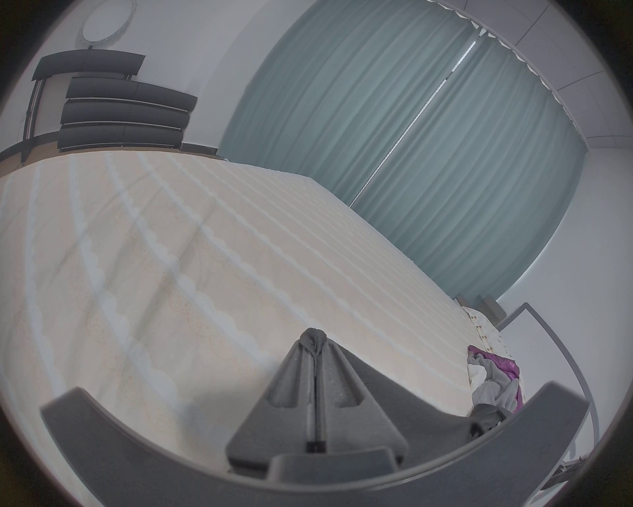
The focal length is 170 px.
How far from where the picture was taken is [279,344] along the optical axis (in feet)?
0.530

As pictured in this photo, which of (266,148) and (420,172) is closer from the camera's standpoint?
(420,172)

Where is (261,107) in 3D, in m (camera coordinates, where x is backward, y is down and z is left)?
(-1.351, -1.455, 0.540)

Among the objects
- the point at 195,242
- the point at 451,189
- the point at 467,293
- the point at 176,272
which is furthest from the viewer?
the point at 467,293

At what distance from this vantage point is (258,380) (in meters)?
0.123

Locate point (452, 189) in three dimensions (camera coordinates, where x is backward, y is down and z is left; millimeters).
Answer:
(-1079, -500, -1077)

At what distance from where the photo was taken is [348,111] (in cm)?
114.6

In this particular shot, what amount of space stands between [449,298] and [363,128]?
1414 millimetres

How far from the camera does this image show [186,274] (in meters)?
0.154

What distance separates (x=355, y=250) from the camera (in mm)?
511

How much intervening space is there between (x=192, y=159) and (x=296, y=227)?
33.7 cm

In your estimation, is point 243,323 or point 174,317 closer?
point 174,317

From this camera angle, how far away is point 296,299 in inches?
8.88

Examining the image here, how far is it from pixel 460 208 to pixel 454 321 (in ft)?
3.215

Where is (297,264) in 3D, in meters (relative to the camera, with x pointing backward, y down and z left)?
(-0.286, 0.019, 0.030)

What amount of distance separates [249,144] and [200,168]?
5.101 feet

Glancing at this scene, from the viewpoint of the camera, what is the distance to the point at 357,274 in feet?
1.277

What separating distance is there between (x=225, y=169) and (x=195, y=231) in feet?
1.040

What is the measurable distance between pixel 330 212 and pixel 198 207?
513 mm

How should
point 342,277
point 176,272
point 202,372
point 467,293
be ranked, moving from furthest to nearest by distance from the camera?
1. point 467,293
2. point 342,277
3. point 176,272
4. point 202,372

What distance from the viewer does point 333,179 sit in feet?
4.524

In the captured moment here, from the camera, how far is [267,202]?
404 millimetres

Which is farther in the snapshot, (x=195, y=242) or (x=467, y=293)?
(x=467, y=293)
